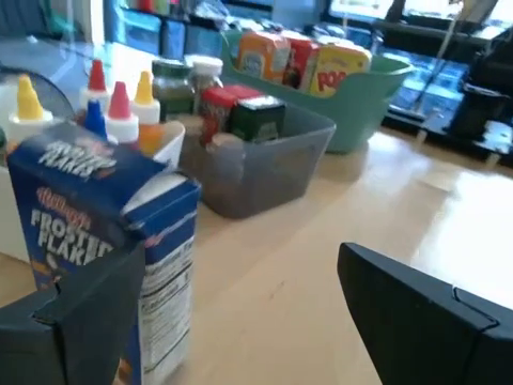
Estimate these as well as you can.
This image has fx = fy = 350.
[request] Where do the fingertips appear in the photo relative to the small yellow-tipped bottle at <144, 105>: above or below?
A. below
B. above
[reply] A.
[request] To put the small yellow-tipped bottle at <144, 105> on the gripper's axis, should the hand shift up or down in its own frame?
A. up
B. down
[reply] A.
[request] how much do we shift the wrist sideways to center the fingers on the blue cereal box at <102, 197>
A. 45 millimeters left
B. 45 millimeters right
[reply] A.
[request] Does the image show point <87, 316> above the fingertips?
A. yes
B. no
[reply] B.
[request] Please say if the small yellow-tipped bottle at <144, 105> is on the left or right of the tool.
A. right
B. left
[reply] B.
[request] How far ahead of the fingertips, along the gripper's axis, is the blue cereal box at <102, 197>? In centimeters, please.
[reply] 1.1 centimeters
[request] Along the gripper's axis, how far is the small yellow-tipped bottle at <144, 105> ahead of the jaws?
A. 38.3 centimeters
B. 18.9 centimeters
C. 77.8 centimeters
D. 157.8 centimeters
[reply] B.
